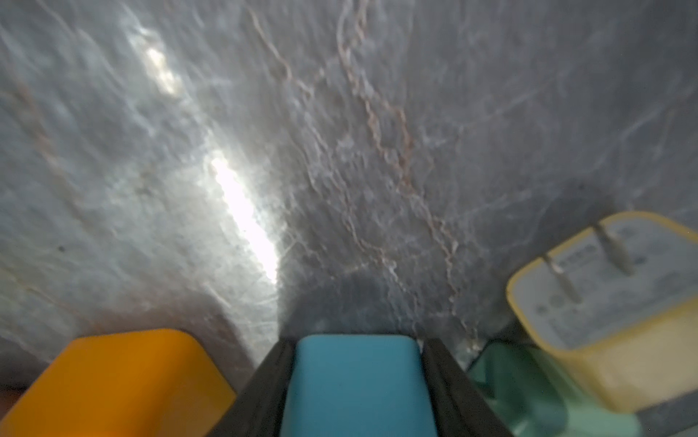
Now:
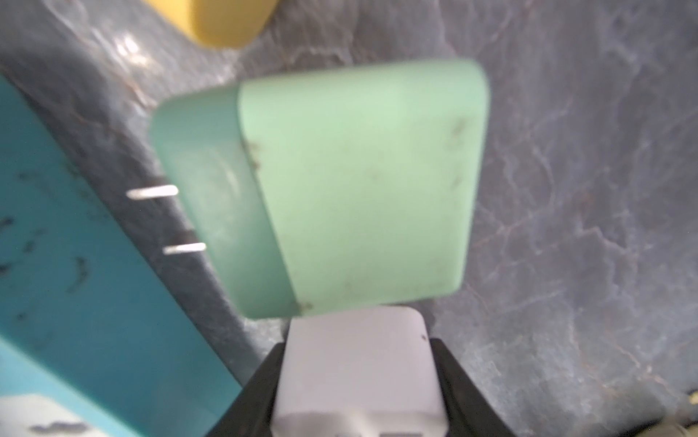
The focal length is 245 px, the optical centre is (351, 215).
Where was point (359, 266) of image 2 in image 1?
out of view
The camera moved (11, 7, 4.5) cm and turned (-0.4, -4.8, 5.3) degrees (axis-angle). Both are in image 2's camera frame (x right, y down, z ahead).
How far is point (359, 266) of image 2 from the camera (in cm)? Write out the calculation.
Match in image 1: out of view, so can't triangulate
Depth by eye ≈ 4.2 cm
